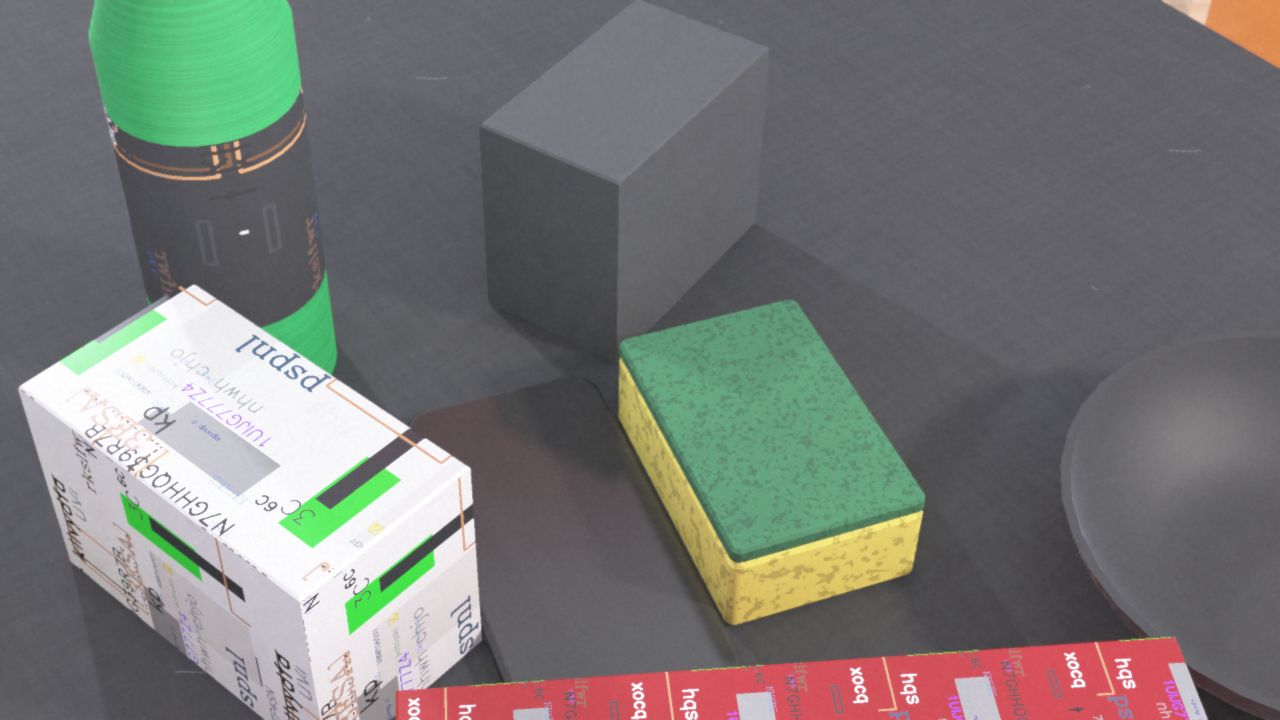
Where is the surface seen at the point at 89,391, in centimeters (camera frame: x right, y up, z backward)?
(-15.7, -0.9, -51.4)

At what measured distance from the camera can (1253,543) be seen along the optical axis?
1.894 feet

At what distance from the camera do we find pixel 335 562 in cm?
46.9

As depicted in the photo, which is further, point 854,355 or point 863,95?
point 863,95

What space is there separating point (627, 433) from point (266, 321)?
125 mm

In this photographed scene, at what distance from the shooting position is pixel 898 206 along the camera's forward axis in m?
0.707

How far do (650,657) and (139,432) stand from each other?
6.34 inches

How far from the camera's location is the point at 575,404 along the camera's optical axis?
612 mm

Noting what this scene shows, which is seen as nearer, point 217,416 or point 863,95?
point 217,416

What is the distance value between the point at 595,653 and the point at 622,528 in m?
0.050

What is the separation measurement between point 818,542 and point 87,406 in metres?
0.216

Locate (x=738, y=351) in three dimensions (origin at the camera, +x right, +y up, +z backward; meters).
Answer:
(0.032, 0.003, -0.592)

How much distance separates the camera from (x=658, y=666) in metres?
0.532

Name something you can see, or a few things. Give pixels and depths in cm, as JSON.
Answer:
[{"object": "box", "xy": [259, 511], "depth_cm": 48.2}, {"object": "sponge", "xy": [767, 460], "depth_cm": 55.6}]

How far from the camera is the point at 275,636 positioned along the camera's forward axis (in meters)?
0.484

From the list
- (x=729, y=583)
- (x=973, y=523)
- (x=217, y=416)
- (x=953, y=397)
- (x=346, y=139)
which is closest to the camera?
(x=217, y=416)

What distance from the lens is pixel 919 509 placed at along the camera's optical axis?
54.7 cm

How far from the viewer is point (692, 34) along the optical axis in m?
0.647
